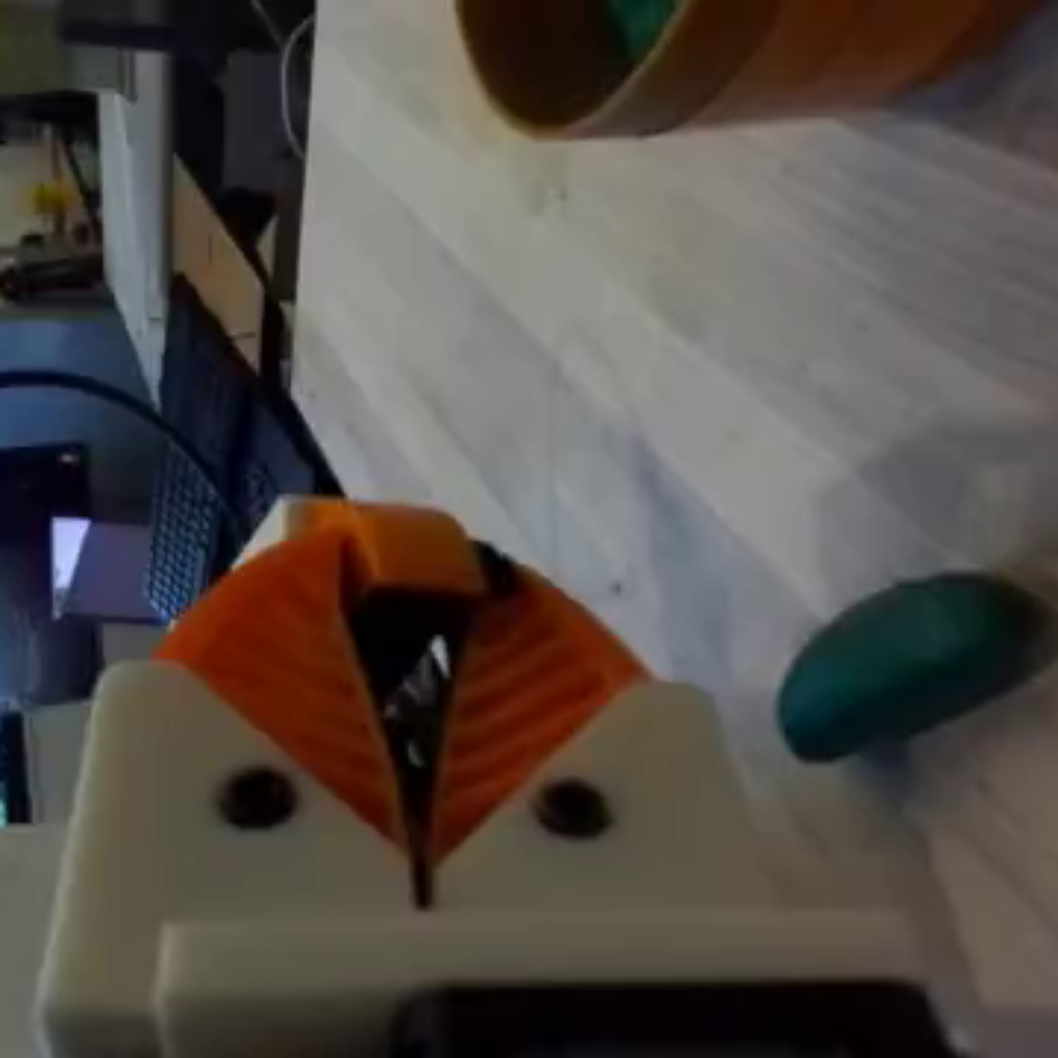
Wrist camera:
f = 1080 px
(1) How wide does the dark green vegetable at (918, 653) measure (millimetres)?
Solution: 34 mm.
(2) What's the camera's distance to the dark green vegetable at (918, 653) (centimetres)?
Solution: 25.0 cm.
